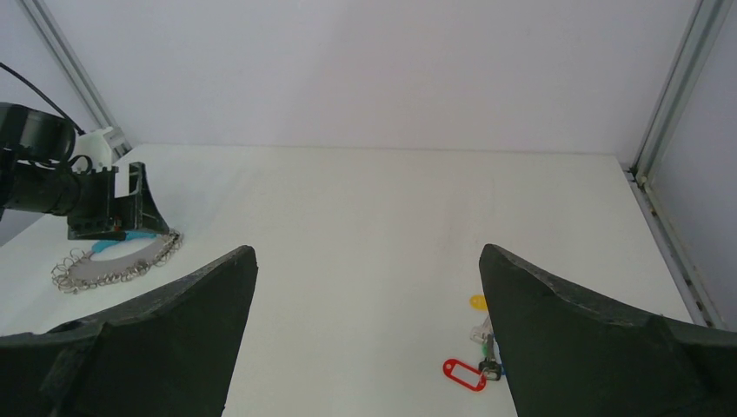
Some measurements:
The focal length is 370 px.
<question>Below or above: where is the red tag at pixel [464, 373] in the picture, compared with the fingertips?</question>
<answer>below</answer>
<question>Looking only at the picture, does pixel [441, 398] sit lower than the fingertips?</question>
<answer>yes</answer>
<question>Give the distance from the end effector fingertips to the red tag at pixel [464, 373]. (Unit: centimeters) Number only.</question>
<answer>32.5</answer>
